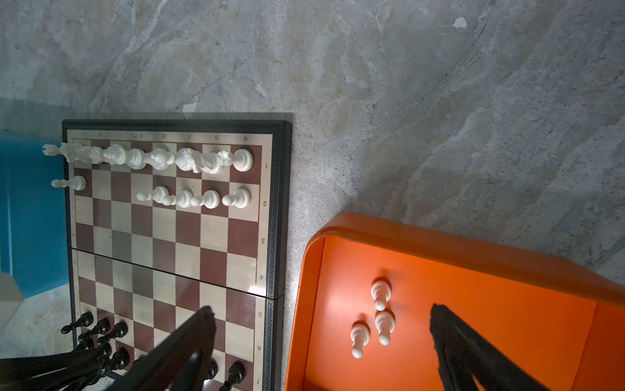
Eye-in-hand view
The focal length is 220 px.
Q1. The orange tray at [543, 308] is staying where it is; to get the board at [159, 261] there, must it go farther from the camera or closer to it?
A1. closer

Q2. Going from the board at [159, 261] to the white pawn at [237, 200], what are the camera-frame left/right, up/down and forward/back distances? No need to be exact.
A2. right by 10 centimetres / up by 6 centimetres / back by 5 centimetres

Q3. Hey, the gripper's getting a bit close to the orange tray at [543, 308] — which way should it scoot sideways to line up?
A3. right

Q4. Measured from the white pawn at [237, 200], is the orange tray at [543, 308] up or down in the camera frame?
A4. down

